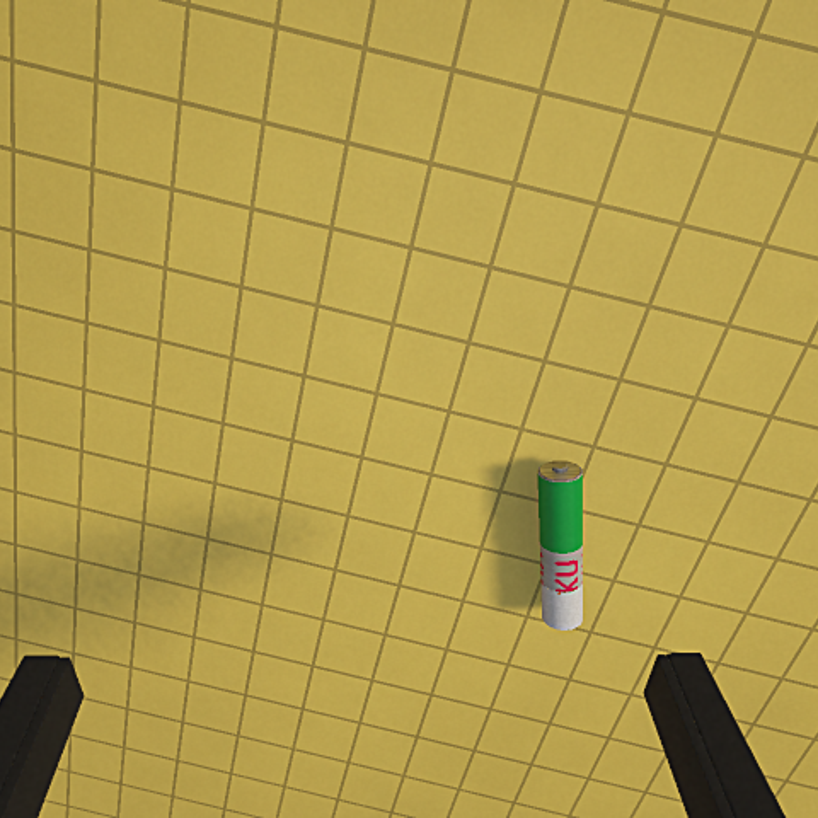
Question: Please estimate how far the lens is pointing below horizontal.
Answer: 66°

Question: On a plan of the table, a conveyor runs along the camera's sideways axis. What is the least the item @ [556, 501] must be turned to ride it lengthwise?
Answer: 84°

